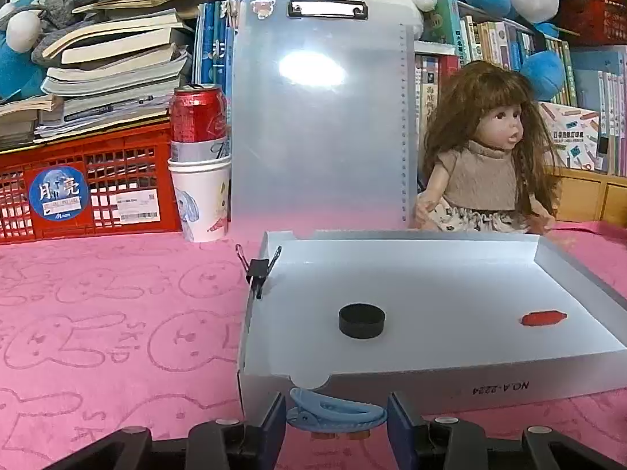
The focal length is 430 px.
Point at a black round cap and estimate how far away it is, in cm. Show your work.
Position in the image: (361, 321)
Opposite edges: (338, 321), (384, 321)
Size in pixels = 384 - 338 = 46 px
Physical size ≈ 3.4 cm
Distance = focal length × physical size / size in pixels = 430 × 3.4 / 46 = 31.8 cm
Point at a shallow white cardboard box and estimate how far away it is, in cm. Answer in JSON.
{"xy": [456, 383], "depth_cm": 22.8}
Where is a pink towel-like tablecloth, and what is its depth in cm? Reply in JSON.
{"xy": [55, 305], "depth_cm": 33.8}
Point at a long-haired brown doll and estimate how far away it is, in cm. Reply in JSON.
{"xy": [485, 168], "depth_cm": 48.7}
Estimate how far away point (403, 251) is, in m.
0.43
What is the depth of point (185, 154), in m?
0.43
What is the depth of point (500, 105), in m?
0.43
